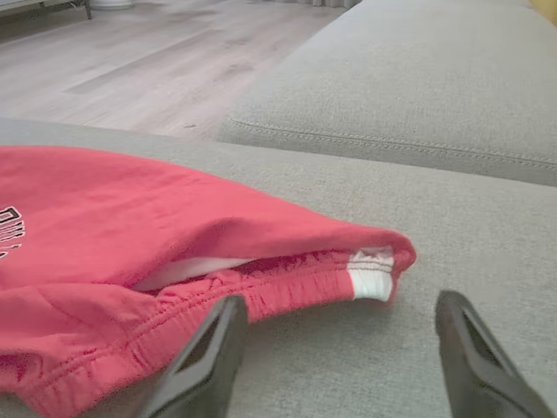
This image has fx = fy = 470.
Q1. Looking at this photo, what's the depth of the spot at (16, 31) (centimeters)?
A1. 269.0 centimeters

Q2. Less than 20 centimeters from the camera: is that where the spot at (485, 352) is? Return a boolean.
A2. true

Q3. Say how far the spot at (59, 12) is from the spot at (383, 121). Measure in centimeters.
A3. 322.0 centimeters

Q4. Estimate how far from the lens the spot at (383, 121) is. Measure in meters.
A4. 0.550 meters

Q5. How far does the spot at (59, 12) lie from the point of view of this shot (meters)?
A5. 3.204 meters

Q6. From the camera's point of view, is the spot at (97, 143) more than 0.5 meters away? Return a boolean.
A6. false

